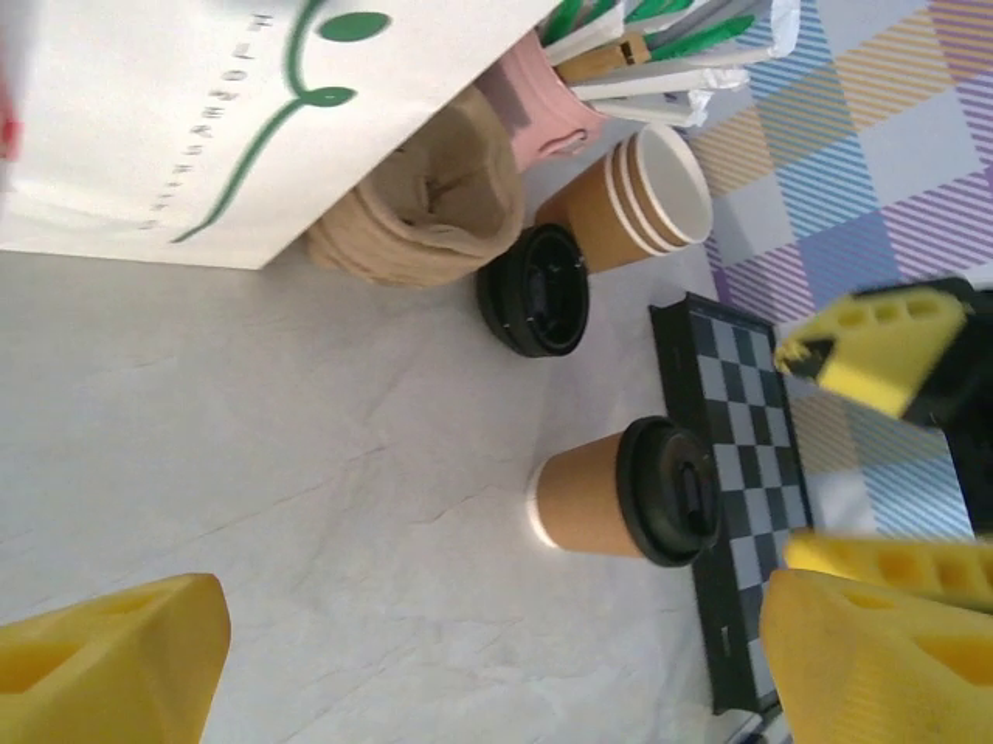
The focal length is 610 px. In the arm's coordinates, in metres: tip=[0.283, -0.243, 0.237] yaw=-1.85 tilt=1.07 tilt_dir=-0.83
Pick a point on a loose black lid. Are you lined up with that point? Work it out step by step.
Loose black lid: at (532, 290)
Where the gripper would land if lowered vertically: (113, 616)
Gap right in the image ≈ 0.208 m
Gap up in the image ≈ 0.208 m
Image right, in the arm's axes = (cos(yaw), sin(yaw)) = (cos(-1.85), sin(-1.85)) = (-0.276, -0.961)
Image up, in the arm's axes = (-sin(yaw), cos(yaw)) = (0.961, -0.276)
Move = gap right × image right + gap up × image up = 0.208 × (-0.276, -0.961) + 0.208 × (0.961, -0.276) = (0.142, -0.257) m
Goal = tip + move = (0.283, -0.243) + (0.142, -0.257) = (0.425, -0.500) m
Distance to move = √(0.142² + (-0.257)²) = 0.294 m
Lined up (within 0.02 m)? 0.294 ≥ 0.02, so no
